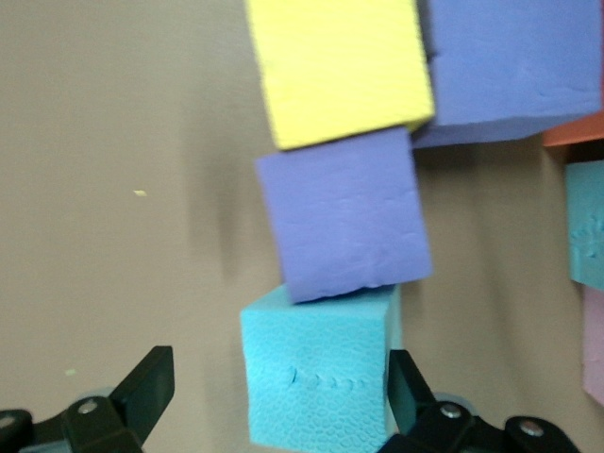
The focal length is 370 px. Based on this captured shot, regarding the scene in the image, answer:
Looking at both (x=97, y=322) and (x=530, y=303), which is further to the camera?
(x=97, y=322)

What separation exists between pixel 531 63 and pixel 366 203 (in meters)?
0.08

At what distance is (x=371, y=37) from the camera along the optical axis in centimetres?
13.0

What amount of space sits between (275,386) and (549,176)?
170 millimetres

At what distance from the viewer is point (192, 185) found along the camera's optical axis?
0.668 feet

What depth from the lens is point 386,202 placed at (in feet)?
0.46

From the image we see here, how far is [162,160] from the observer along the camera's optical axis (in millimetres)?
203

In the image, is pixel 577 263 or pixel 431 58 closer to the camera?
pixel 431 58

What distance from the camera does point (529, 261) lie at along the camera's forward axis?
0.19 meters

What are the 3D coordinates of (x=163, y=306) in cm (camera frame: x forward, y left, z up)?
(21.3, 8.3, -4.4)

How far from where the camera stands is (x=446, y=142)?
0.576 feet

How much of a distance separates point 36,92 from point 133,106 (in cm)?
5.7

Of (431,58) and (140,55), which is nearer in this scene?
(431,58)

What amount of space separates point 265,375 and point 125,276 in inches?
4.65

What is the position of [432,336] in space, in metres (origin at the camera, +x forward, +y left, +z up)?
(0.203, -0.071, -0.059)

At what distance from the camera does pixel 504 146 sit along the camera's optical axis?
0.615 feet

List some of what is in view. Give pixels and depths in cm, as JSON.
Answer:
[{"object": "light blue block", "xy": [318, 365], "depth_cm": 13.5}]

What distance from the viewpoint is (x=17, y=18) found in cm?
20.0
